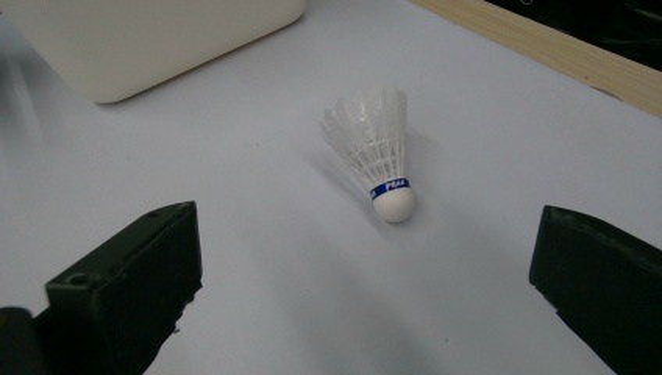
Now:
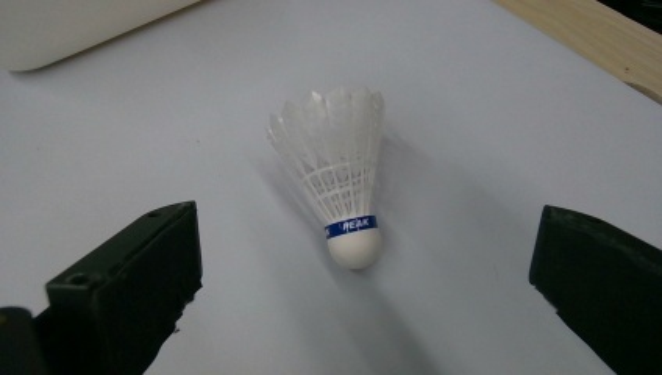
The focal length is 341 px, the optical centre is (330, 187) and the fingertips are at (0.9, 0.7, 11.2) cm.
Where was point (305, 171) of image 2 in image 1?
[354, 149]
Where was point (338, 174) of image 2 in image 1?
[380, 148]
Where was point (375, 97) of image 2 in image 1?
[401, 94]
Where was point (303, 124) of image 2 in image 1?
[352, 113]
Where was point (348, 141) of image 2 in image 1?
[386, 123]
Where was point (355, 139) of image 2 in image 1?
[390, 122]
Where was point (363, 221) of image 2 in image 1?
[400, 182]
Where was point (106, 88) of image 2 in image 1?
[178, 110]
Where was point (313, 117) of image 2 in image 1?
[359, 107]
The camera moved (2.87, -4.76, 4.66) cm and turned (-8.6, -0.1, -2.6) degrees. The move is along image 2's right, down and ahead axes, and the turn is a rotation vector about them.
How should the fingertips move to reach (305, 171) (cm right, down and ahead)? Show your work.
Same point in image 1: (354, 149)
Lens distortion: small
Corrected for the turn = (354, 149) rotated by (8.6, 0.1, 2.6) degrees = (358, 97)
Shift in y = 97 − 171 = -74 px
Pixels from centre = 97 − 187 = -90 px
Depth = (focal length × move down − pixels from centre × move ahead) / shift = (341 × (-4.76) − (-90) × 4.66) / (-74) = (-1623.16 − (-419.4)) / (-74) = -1203.76 / (-74) = 16.3 cm
Right of the camera = (x − centre x) × depth / focal length = (305 − 330) × 16.3 / 341 = -1.2 cm
Down from the camera = (y − centre y) × depth / focal length = (171 − 187) × 16.3 / 341 = -0.8 cm
Offset = (right, down, depth) − fingertips = (-1.2, -0.8, 16.3) − (0.9, 0.7, 11.2) = (-2.1, -1.5, 5.1) cm
If I closed now, would that point be between the fingertips? no
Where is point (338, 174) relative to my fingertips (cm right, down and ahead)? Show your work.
Same point in image 1: (380, 148)
Lens distortion: small
Corrected for the turn = (380, 148) rotated by (8.6, 0.1, 2.6) degrees = (385, 97)
Shift in y = 97 − 174 = -77 px
Pixels from centre = 97 − 187 = -90 px
Depth = (focal length × move down − pixels from centre × move ahead) / shift = (341 × (-4.76) − (-90) × 4.66) / (-77) = (-1623.16 − (-419.4)) / (-77) = -1203.76 / (-77) = 15.6 cm
Right of the camera = (x − centre x) × depth / focal length = (338 − 330) × 15.6 / 341 = 0.4 cm
Down from the camera = (y − centre y) × depth / focal length = (174 − 187) × 15.6 / 341 = -0.6 cm
Offset = (right, down, depth) − fingertips = (0.4, -0.6, 15.6) − (0.9, 0.7, 11.2) = (-0.5, -1.3, 4.4) cm
If I closed now, would that point be between the fingertips? no
